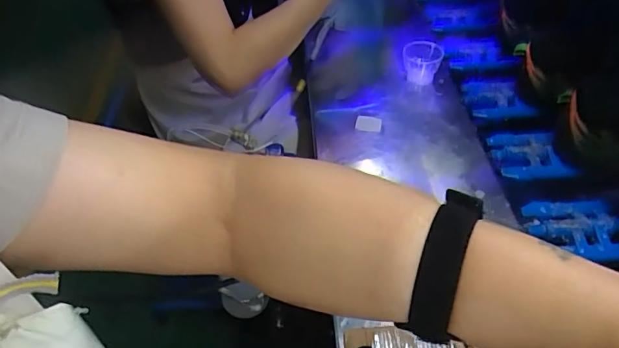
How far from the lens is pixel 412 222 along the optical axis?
0.251 metres

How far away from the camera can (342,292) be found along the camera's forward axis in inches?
10.50

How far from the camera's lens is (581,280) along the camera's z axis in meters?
0.216

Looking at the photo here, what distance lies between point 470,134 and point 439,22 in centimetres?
37.3

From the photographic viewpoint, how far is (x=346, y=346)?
0.480 meters

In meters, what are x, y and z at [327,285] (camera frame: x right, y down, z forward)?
(0.010, 0.063, 0.270)

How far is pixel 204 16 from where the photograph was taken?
2.167 feet

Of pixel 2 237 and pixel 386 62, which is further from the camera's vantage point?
pixel 386 62

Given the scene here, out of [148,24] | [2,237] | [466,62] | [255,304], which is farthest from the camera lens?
[466,62]

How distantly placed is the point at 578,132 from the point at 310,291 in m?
0.567

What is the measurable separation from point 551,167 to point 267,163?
578 mm

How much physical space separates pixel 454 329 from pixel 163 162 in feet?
0.606

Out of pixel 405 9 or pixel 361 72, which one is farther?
pixel 405 9

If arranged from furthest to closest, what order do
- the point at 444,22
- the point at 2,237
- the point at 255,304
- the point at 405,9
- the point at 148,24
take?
the point at 405,9, the point at 444,22, the point at 148,24, the point at 255,304, the point at 2,237

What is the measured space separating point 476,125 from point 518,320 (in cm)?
62.1

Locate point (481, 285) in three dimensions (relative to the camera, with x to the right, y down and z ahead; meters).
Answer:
(0.083, 0.054, 0.232)

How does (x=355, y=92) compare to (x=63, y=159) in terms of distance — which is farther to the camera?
(x=355, y=92)

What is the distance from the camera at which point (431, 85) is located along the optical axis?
0.807m

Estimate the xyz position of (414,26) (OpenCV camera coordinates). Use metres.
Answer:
(0.227, -0.317, 1.030)

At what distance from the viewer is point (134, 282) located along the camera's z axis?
63.7 cm

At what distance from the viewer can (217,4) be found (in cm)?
67.0

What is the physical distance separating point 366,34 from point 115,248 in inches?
29.55

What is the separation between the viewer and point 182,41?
2.254 feet
